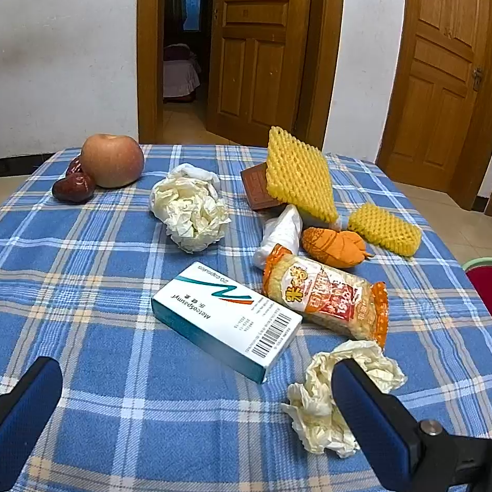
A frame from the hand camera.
Camera distance of the orange wrapper at x=334, y=246?
[a] 26.1 cm [b] 77.6 cm [c] 133.8 cm [d] 44.9 cm
Answer: a
between the brown box at x=258, y=189 and the crumpled cream paper wad at x=318, y=413 which is further from camera
[a] the crumpled cream paper wad [b] the brown box
Answer: b
Which is the more distant of the white twisted wrapper at x=279, y=236 and the orange crinkled snack packet at x=326, y=298?
[a] the orange crinkled snack packet [b] the white twisted wrapper
Answer: b
If you measured straight from the white-and-teal cardboard medicine box at x=227, y=319 to the apple at x=113, y=160 with a ruler, what would you get?
[a] 12.5 cm [b] 23.6 cm [c] 6.6 cm [d] 3.5 cm
Answer: b
